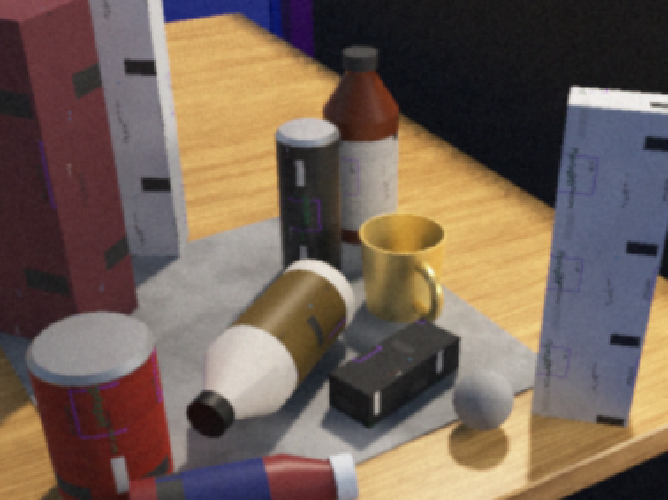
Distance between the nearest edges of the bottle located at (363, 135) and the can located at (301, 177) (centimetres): 3.2
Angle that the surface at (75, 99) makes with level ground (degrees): 90
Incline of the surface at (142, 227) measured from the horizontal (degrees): 90
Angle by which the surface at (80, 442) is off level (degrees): 90
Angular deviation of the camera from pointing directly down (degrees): 61
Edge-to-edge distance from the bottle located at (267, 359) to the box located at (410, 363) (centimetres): 1.7
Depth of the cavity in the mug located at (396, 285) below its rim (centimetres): 6.2
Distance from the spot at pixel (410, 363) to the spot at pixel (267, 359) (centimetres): 10.7
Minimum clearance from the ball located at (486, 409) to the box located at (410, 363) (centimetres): 3.2
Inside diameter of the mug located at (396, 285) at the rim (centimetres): 6.8
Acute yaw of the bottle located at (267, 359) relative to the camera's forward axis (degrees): 26
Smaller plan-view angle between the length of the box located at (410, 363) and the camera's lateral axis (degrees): 45
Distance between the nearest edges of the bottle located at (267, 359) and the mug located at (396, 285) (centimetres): 3.3
